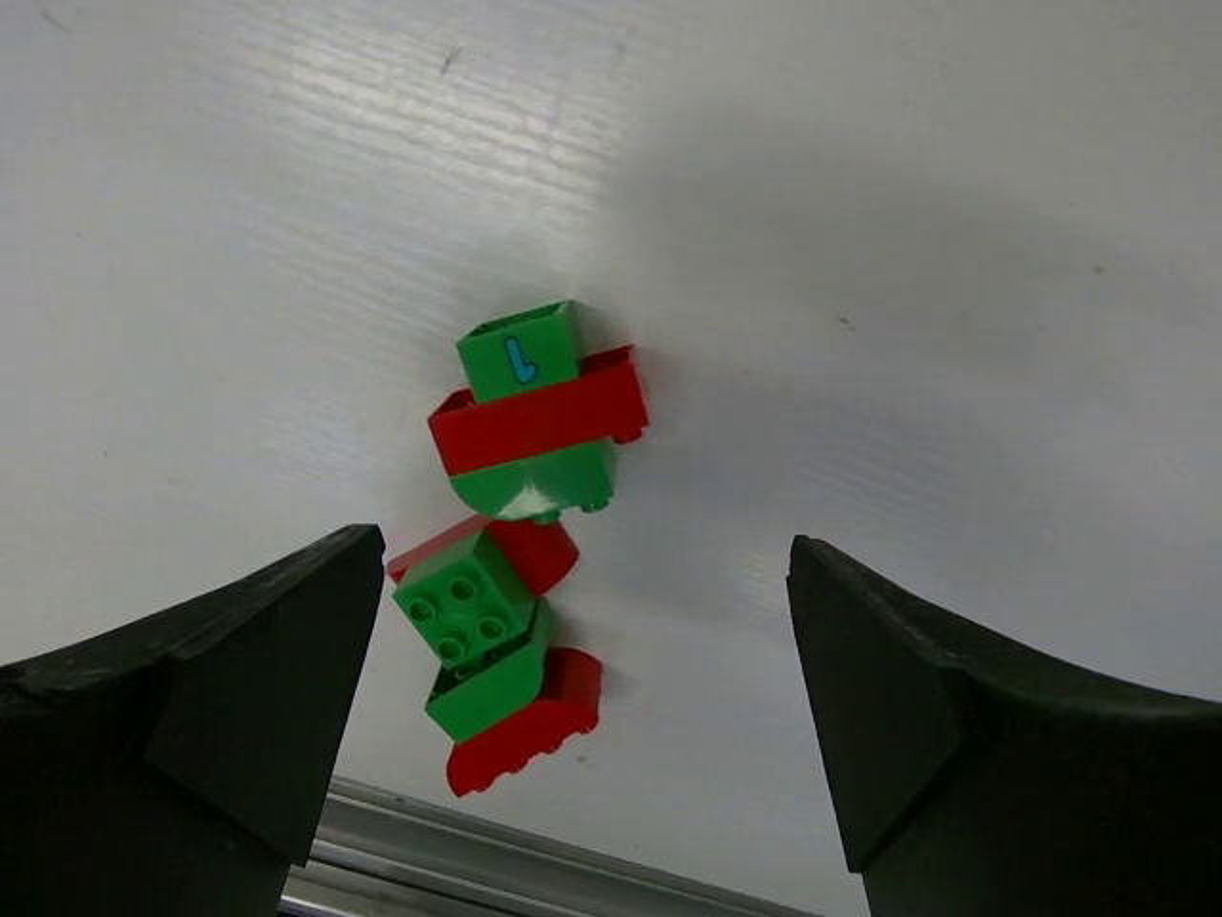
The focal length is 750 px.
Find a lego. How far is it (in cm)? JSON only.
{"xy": [472, 696], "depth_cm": 25.4}
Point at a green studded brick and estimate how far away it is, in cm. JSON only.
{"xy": [541, 486], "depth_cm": 22.7}
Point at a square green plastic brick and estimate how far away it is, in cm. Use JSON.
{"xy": [524, 352], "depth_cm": 21.3}
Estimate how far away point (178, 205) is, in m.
0.234
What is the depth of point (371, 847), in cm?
33.0
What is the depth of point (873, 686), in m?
0.101
